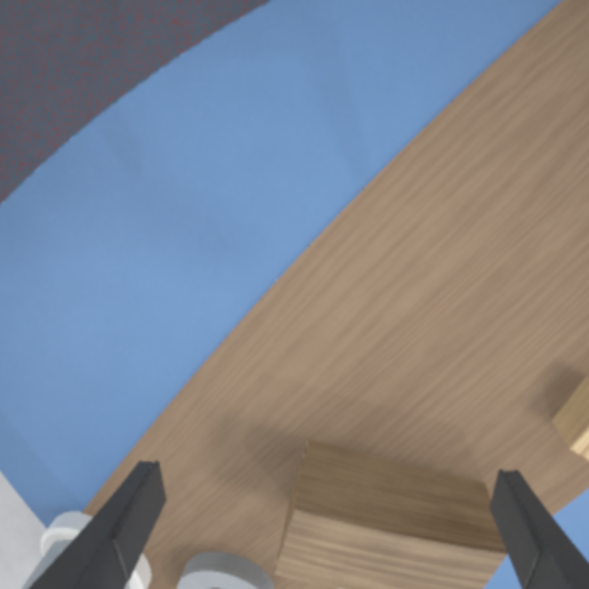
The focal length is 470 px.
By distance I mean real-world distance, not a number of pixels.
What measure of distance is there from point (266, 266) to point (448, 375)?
0.350ft

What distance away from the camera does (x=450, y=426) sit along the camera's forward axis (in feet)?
0.774

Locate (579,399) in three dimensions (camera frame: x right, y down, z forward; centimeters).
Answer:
(14.9, 5.2, 21.1)

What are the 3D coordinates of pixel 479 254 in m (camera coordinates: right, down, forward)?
(0.087, -0.020, 0.211)

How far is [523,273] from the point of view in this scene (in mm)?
210

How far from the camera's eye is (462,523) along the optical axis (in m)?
0.203

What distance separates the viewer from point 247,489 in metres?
0.265

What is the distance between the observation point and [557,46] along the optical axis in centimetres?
17.9

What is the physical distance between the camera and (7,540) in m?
0.474

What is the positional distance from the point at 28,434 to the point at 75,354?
86 millimetres

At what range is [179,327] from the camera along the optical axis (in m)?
0.245

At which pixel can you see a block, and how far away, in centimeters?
[388,530], 19.0 centimeters

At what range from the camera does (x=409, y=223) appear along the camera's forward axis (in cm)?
21.3
